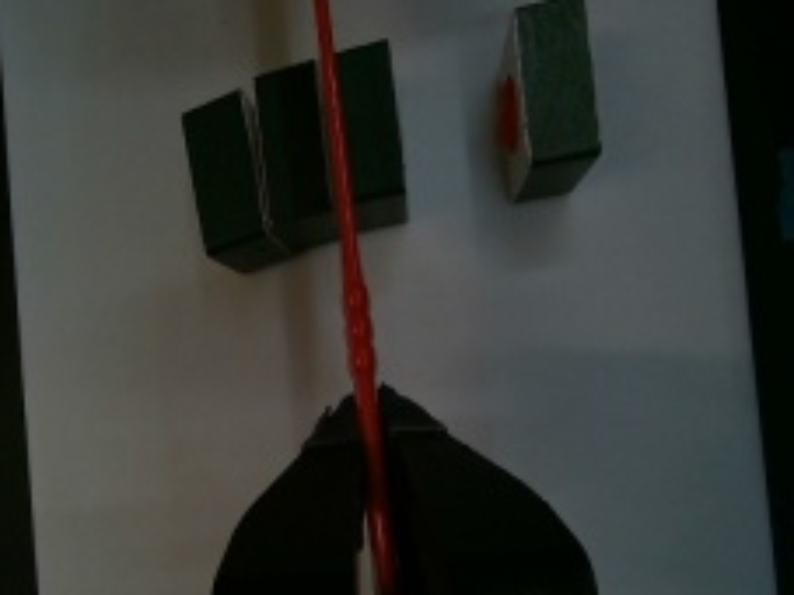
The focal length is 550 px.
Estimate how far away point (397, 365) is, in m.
0.197
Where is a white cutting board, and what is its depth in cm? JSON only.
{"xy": [592, 344], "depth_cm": 18.8}
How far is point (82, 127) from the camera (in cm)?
21.7
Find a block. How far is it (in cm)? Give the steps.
Location: (239, 232)
Opposite edges: (196, 194), (264, 175)
Size in pixels = √((264 − 196)² + (194 − 175)²) = 71 px
Physical size ≈ 2.2 cm
Depth = focal length × physical size / size in pixels = 550 × 2.2 / 71 = 17.0 cm
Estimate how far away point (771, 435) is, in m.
0.180
